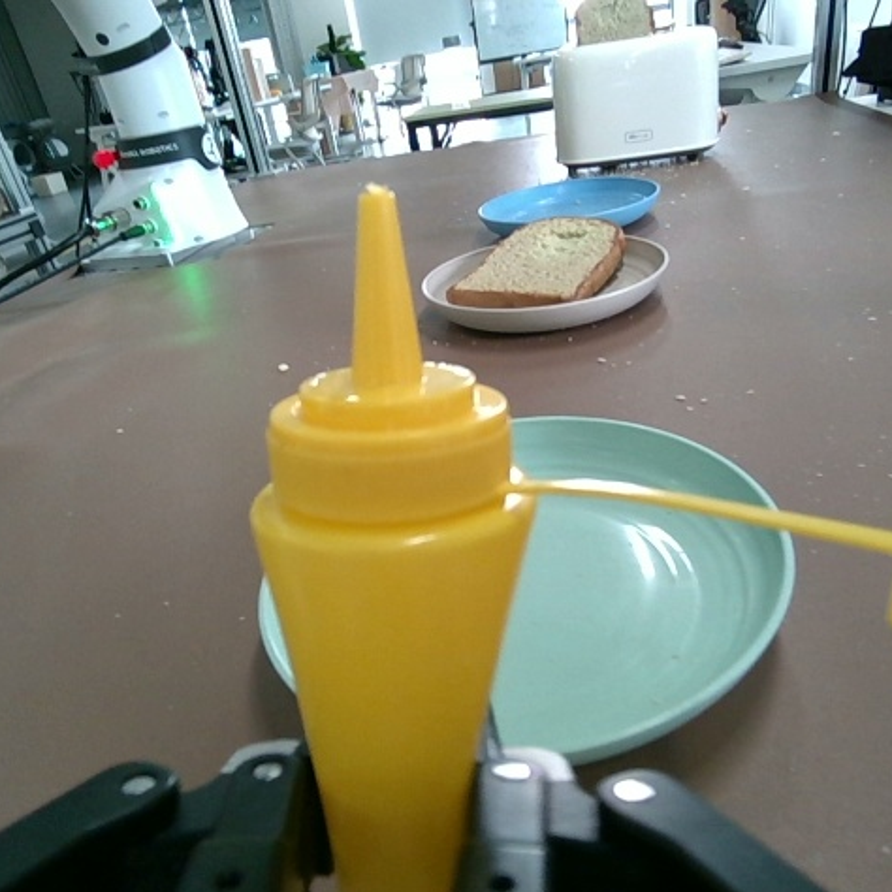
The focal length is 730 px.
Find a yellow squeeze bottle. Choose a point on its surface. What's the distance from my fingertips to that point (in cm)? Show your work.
Where the fingertips would meet: pixel (418, 720), depth ≈ 16.4 cm
Yellow squeeze bottle: pixel (392, 518), depth ≈ 9.0 cm
Ahead = object depth - fingertip depth = 9.0 - 16.4 = -7.4 cm
Right of the fingertips ≈ 0.2 cm
Down from the fingertips ≈ -5.2 cm
Total distance = sqrt(ahead^2 + right^2 + down^2) = sqrt((-7.4)^2 + 0.2^2 + (-5.2)^2) = 9.0 cm
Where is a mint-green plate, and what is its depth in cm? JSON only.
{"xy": [646, 610], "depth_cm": 26.6}
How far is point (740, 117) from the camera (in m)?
1.299
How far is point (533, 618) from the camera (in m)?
0.273
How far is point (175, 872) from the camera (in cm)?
10.3
